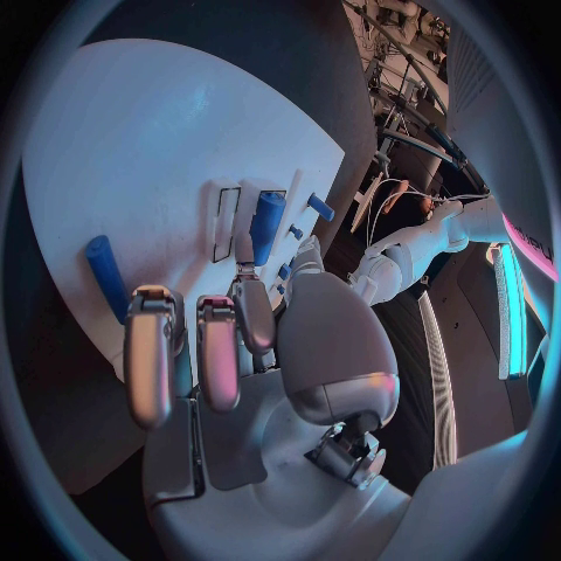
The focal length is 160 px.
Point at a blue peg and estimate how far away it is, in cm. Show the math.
Position in the image: (268, 226)
Edge pixels: (251, 223), (276, 230)
Apparent span = √((276 - 251)² + (230 - 223)²) = 26 px
Actual span ≈ 2.3 cm
Distance from the camera = focal length · actual span / apparent span = 160 · 2.3 / 26 = 14.2 cm
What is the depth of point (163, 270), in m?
0.103
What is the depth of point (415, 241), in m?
0.291
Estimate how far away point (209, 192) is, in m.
0.102
